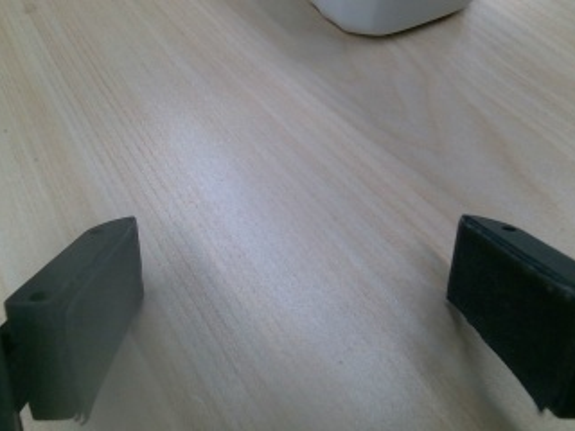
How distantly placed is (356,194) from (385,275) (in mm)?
26

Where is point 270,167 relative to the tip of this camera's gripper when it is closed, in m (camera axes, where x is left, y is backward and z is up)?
(0.007, -0.009, 0.021)

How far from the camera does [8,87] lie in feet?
0.439

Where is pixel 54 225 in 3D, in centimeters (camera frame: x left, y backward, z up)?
(6.7, -10.8, -0.3)

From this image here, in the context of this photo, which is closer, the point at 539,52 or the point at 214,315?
the point at 214,315

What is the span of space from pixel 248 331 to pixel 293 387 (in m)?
0.017

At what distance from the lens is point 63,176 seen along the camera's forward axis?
11.6cm

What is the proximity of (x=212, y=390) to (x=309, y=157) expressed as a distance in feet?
0.238

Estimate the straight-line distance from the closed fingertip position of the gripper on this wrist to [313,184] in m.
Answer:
0.018

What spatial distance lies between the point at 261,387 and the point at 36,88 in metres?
0.128

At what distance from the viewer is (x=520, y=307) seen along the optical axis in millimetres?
65

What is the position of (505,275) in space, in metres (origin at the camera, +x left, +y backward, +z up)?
(-0.036, -0.068, -0.010)

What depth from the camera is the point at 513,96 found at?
140 mm

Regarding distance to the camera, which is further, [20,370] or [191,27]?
[191,27]

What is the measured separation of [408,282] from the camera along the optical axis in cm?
10.5

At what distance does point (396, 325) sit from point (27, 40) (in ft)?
0.551

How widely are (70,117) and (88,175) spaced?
0.087 feet

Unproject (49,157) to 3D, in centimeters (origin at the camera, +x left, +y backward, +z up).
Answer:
(7.6, -12.0, 1.9)

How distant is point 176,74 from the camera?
140mm

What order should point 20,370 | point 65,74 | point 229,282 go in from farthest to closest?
point 65,74 → point 229,282 → point 20,370

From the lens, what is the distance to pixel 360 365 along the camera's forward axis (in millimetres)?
95

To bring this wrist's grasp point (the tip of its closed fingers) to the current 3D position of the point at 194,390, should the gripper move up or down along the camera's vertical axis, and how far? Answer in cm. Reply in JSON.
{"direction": "down", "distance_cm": 3.4}

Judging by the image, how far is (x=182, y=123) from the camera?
129 millimetres

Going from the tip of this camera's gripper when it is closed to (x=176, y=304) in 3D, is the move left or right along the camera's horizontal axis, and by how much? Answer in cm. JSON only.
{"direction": "left", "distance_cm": 3.0}

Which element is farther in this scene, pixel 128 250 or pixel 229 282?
pixel 229 282

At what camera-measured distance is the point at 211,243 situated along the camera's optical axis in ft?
0.355

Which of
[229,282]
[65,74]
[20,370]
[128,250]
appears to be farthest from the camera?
[65,74]
